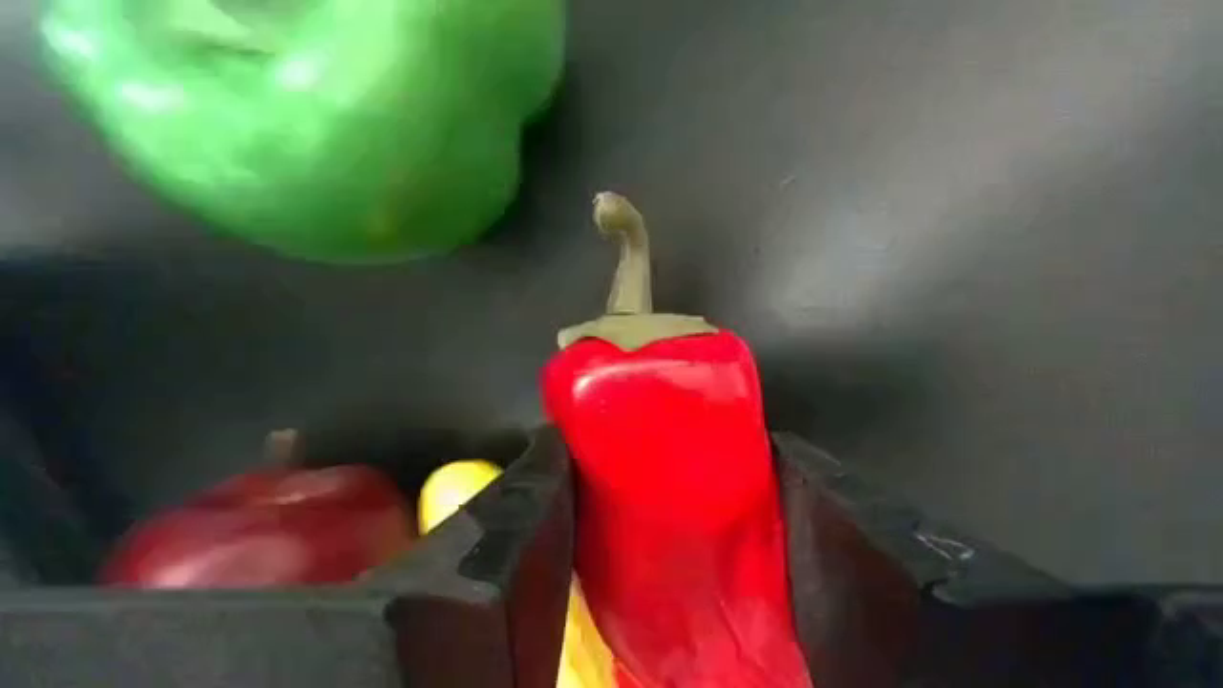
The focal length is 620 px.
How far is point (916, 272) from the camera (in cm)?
14.8
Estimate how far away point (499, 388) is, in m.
0.167
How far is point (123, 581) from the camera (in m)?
0.116
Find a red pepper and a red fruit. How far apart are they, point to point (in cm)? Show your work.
Red pepper: at (652, 385), depth ≈ 9.0 cm
Red fruit: at (291, 526), depth ≈ 12.2 cm
Difference in the image plane ≈ 7.6 cm
Depth difference = 12.2 - 9.0 = 3.2 cm
Distance = √(difference in the image plane² + depth difference²) = √(7.6² + 3.2²) = 8.2 cm
